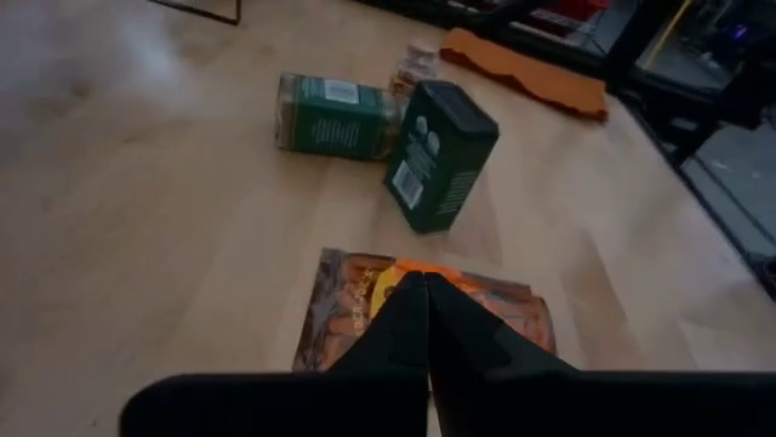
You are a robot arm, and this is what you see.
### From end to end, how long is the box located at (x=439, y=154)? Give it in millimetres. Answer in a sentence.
The longest side of the box located at (x=439, y=154) is approximately 92 mm.

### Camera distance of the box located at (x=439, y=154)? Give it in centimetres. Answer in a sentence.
The range from the camera to the box located at (x=439, y=154) is 22.9 cm.

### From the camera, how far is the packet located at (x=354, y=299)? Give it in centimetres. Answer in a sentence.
The packet located at (x=354, y=299) has a depth from the camera of 20.9 cm.

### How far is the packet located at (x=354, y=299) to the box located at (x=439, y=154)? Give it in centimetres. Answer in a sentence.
The box located at (x=439, y=154) lies at a distance from the packet located at (x=354, y=299) of about 9.5 cm.

